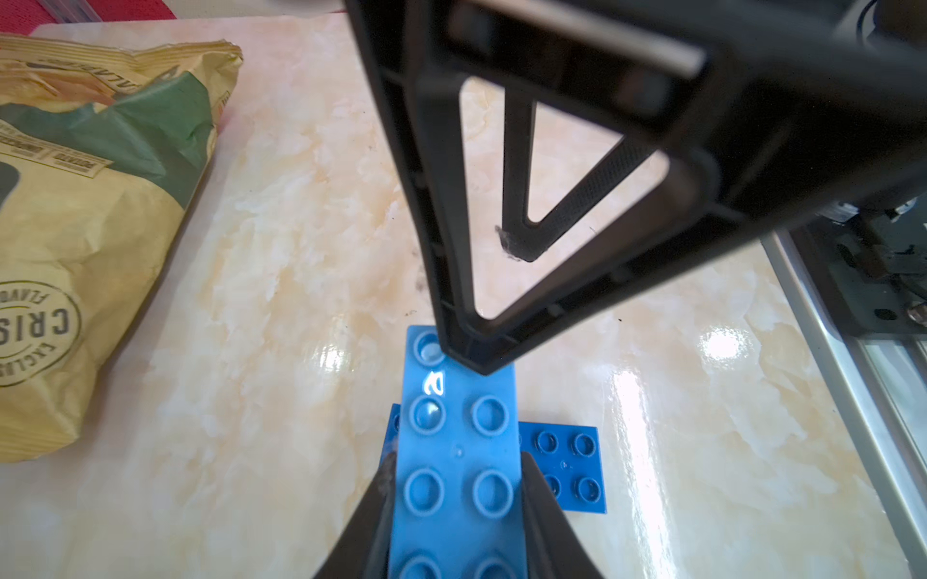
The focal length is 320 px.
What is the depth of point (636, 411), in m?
0.169
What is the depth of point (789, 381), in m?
0.172
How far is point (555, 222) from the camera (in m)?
0.114
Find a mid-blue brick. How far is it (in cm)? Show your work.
Location: (458, 529)
Edge pixels: (397, 452), (519, 452)
Span in the image = 519 - 397 = 122 px
Real span ≈ 3.0 cm
Distance from the camera = focal length * real span / span in the image = 320 * 3.0 / 122 = 7.9 cm
